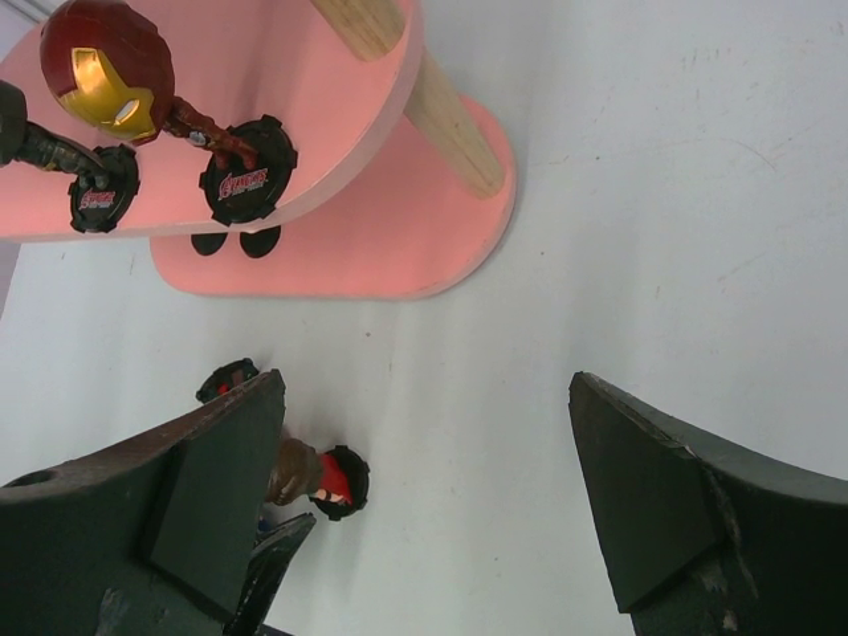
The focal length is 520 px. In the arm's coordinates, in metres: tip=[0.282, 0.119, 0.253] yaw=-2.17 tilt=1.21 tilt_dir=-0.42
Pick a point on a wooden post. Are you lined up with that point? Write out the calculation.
Wooden post: at (369, 25)
Where the gripper would land, going straight down: (577, 433)
Gap right in the image: about -0.036 m
Gap up in the image: about 0.163 m
Image right, in the arm's axes = (cos(yaw), sin(yaw)) = (cos(-2.17), sin(-2.17)) = (-0.564, -0.826)
Image up, in the arm's axes = (-sin(yaw), cos(yaw)) = (0.826, -0.564)
Move = gap right * image right + gap up * image up = -0.036 * (-0.564, -0.826) + 0.163 * (0.826, -0.564) = (0.155, -0.062) m
New position = tip + move = (0.282, 0.119) + (0.155, -0.062) = (0.437, 0.057) m
Distance to move = sqrt(0.155^2 + (-0.062)^2) = 0.167 m
Lined up (within 0.02 m)? 0.167 >= 0.02, so no
